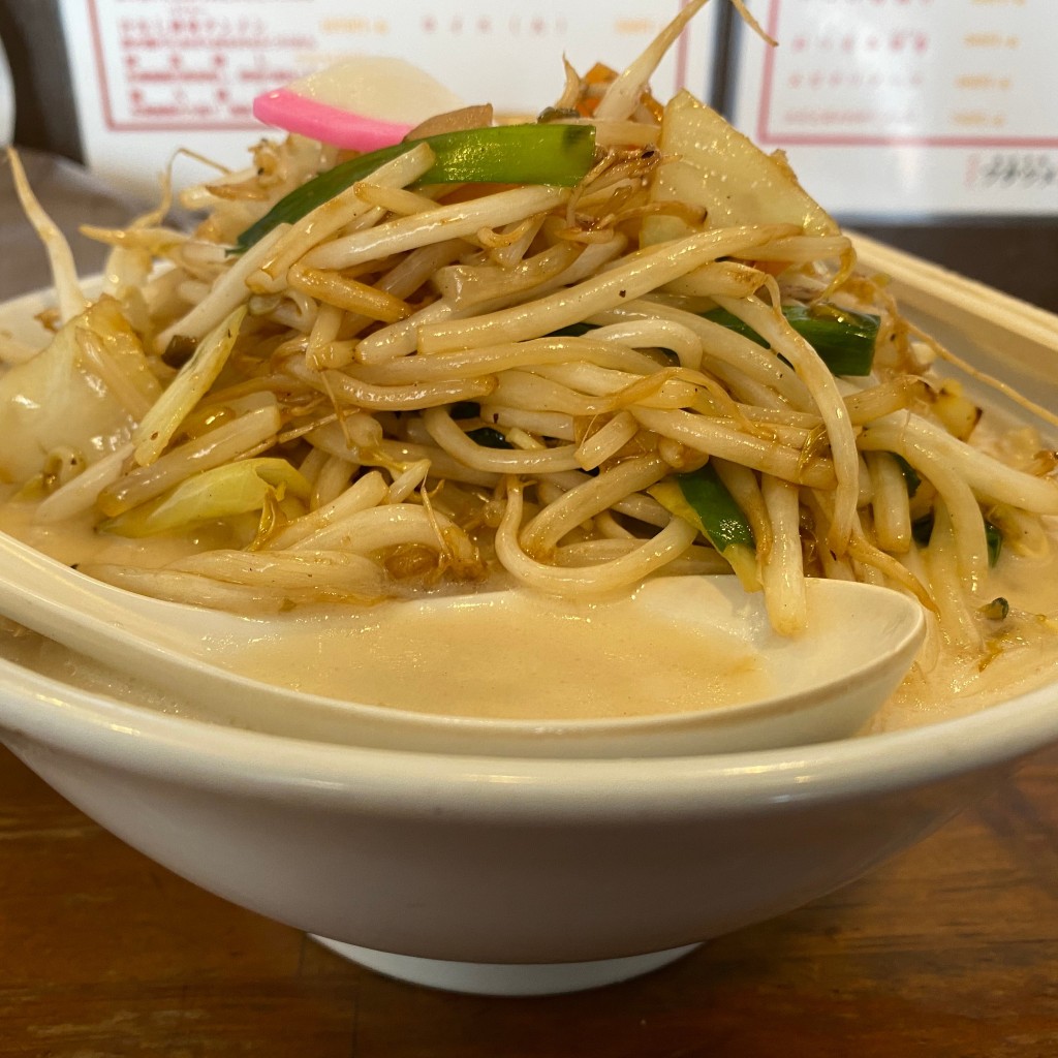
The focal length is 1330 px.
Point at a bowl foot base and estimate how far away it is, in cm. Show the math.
Position in the image: (507, 971)
Endpoints: (313, 936), (697, 945)
Apparent span = √((697 − 313)² + (945 − 936)²) = 384 px
True span ≈ 5.9 cm
Distance from the camera = focal length × true span ÷ apparent span = 1330 × 5.9 ÷ 384 = 20.4 cm
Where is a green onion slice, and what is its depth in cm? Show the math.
Position in the image: (450, 165)
Endpoints: (238, 238), (593, 136)
Apparent span = √((593 − 238)² + (238 − 136)²) = 369 px
True span ≈ 5.8 cm
Distance from the camera = focal length × true span ÷ apparent span = 1330 × 5.8 ÷ 369 = 20.9 cm
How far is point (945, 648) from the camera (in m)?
0.201
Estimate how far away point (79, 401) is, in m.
0.232
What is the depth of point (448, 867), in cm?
15.5
